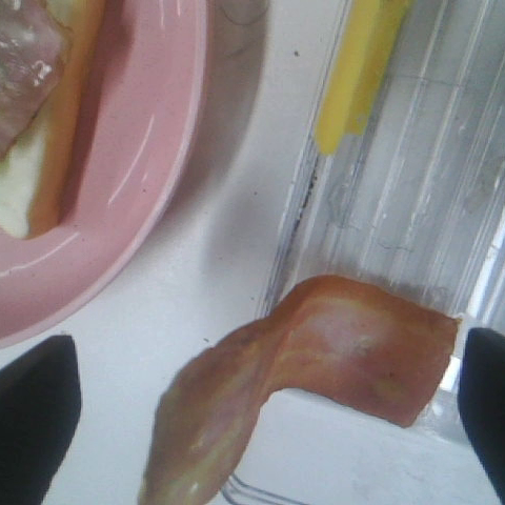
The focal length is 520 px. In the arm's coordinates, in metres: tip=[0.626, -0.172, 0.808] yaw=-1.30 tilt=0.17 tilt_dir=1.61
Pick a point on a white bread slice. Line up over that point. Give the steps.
White bread slice: at (19, 197)
Going straight down, the gripper lands at: (267, 366)
Error right in the picture ~ -0.081 m
Error up in the picture ~ 0.027 m
Picture right, in the arm's axes = (cos(yaw), sin(yaw)) = (cos(-1.30), sin(-1.30)) = (0.267, -0.964)
Picture up, in the arm's axes = (-sin(yaw), cos(yaw)) = (0.964, 0.267)
Move = error right * picture right + error up * picture up = -0.081 * (0.267, -0.964) + 0.027 * (0.964, 0.267) = (0.004, 0.085) m
Target = tip + move = (0.626, -0.172) + (0.004, 0.085) = (0.630, -0.087) m
Distance to move = sqrt(0.004**2 + 0.085**2) = 0.085 m
Lined up to begin with (within 0.02 m)? 0.085 >= 0.02, so no
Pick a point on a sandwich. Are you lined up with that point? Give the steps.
Sandwich: at (7, 84)
Going straight down, the gripper lands at: (267, 366)
Error right in the picture ~ -0.078 m
Error up in the picture ~ 0.059 m
Picture right, in the arm's axes = (cos(yaw), sin(yaw)) = (cos(-1.30), sin(-1.30)) = (0.267, -0.964)
Picture up, in the arm's axes = (-sin(yaw), cos(yaw)) = (0.964, 0.267)
Move = error right * picture right + error up * picture up = -0.078 * (0.267, -0.964) + 0.059 * (0.964, 0.267) = (0.036, 0.091) m
Target = tip + move = (0.626, -0.172) + (0.036, 0.091) = (0.662, -0.081) m
Distance to move = sqrt(0.036**2 + 0.091**2) = 0.098 m
Lined up (within 0.02 m)? 0.098 >= 0.02, so no
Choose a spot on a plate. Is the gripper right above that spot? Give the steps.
Plate: at (0, 288)
Going straight down, the gripper lands at: (267, 366)
Error right in the picture ~ -0.099 m
Error up in the picture ~ -0.010 m (measured parallel to the ground, though from here the point appears above the landing spot)
Picture right, in the arm's axes = (cos(yaw), sin(yaw)) = (cos(-1.30), sin(-1.30)) = (0.267, -0.964)
Picture up, in the arm's axes = (-sin(yaw), cos(yaw)) = (0.964, 0.267)
Move = error right * picture right + error up * picture up = -0.099 * (0.267, -0.964) + (-0.010) * (0.964, 0.267) = (-0.036, 0.093) m
Target = tip + move = (0.626, -0.172) + (-0.036, 0.093) = (0.590, -0.079) m
Distance to move = sqrt((-0.036)**2 + 0.093**2) = 0.100 m
Lined up (within 0.02 m)? 0.100 >= 0.02, so no
